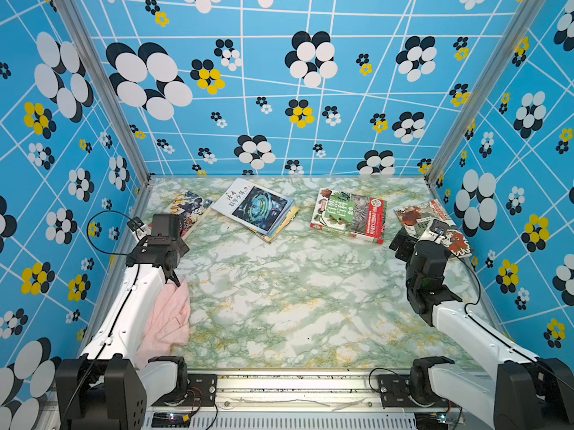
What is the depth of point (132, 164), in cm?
118.3
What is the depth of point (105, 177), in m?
0.991
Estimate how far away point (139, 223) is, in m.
0.729
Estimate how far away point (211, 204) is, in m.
1.113
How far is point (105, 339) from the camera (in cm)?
43.0
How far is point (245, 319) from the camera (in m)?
0.868
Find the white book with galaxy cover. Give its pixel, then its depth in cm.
(262, 210), 110.0 cm
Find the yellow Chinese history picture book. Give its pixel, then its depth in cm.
(268, 238), 102.8 cm
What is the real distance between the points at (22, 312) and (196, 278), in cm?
42.7
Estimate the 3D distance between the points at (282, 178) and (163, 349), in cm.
74.0
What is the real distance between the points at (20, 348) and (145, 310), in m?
0.402
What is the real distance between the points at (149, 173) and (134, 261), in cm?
77.9
